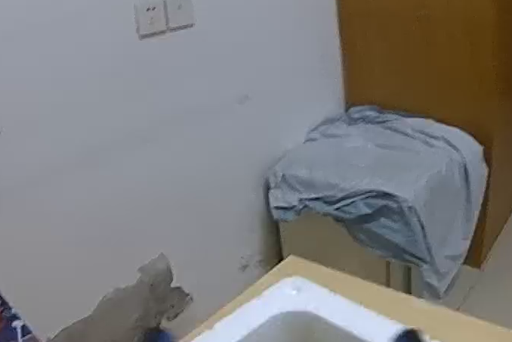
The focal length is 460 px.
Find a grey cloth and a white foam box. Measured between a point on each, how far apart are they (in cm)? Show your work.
Grey cloth: at (403, 182), depth ≈ 123.8 cm
White foam box: at (286, 332), depth ≈ 23.5 cm
Gap across the image ≈ 36.7 cm
Depth gap = 123.8 − 23.5 = 100.3 cm
Distance = √(gap across the image² + depth gap²) = √(36.7² + 100.3²) = 106.8 cm
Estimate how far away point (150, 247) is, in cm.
118.7
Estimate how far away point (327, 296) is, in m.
0.236
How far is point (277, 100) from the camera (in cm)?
143.7
